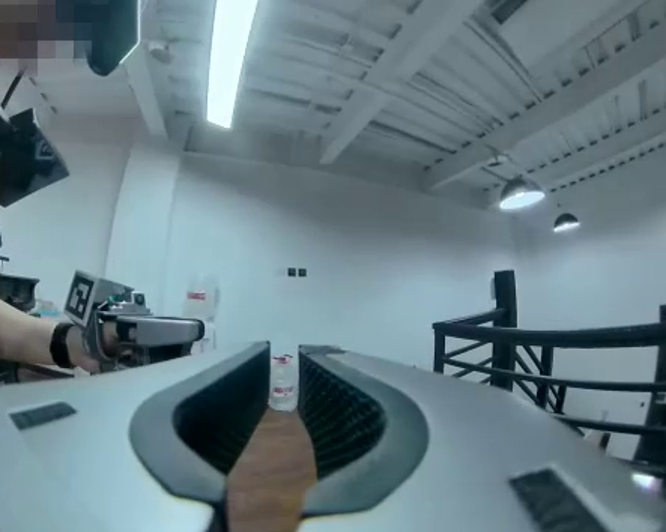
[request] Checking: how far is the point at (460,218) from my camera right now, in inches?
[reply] 147.1 inches
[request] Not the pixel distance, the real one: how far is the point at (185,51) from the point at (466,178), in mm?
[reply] 4308 millimetres
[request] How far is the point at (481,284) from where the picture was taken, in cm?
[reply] 386.3 centimetres
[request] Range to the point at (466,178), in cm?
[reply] 364.8 centimetres
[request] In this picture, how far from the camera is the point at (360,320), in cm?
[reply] 270.7 centimetres
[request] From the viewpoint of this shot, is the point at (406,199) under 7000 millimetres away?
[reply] yes
